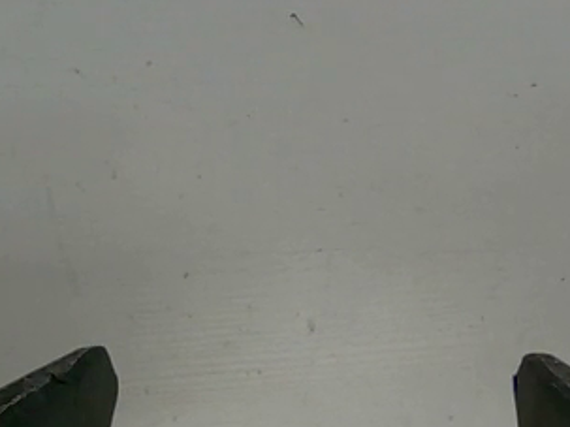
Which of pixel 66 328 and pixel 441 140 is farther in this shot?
pixel 441 140

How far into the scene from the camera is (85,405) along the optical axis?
0.137m

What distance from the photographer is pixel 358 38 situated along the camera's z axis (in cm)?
44.3

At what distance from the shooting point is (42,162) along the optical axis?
1.263 feet

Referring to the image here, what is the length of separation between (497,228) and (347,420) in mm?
143

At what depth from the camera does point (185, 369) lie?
365 millimetres

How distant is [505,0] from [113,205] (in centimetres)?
27.6

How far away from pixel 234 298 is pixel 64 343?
85 millimetres

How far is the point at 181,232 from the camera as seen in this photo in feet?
1.267

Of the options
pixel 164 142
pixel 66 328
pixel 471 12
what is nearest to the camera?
pixel 66 328

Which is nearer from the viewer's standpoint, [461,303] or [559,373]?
[559,373]

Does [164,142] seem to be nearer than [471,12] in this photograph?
Yes

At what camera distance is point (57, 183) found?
15.08 inches

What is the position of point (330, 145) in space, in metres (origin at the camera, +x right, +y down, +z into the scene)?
(0.026, -0.037, 0.418)

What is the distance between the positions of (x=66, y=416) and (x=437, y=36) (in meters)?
0.379

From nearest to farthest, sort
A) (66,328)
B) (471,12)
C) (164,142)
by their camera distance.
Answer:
(66,328) → (164,142) → (471,12)

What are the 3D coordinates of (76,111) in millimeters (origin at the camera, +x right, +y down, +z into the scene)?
(-107, -52, 397)

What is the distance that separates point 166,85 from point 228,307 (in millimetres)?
125

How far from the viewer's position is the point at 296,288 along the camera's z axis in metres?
0.388

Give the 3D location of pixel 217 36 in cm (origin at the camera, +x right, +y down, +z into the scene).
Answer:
(-3.7, -9.7, 42.6)

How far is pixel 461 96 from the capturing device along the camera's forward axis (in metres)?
0.444

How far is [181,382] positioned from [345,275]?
0.337ft

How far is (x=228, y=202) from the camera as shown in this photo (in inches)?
15.61
